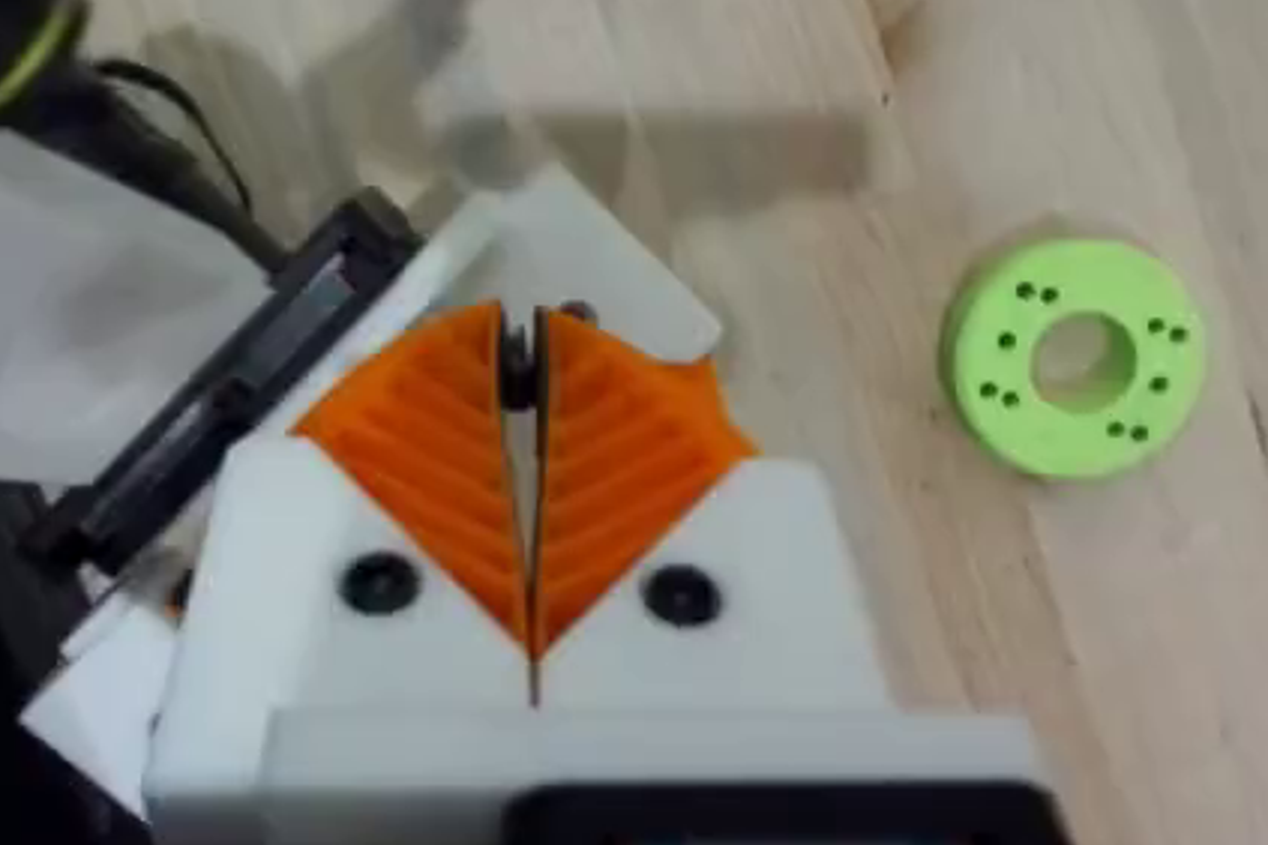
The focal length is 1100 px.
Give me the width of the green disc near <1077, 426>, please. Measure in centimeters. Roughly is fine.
~9 centimeters
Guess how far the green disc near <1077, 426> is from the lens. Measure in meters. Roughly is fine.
~0.40 meters
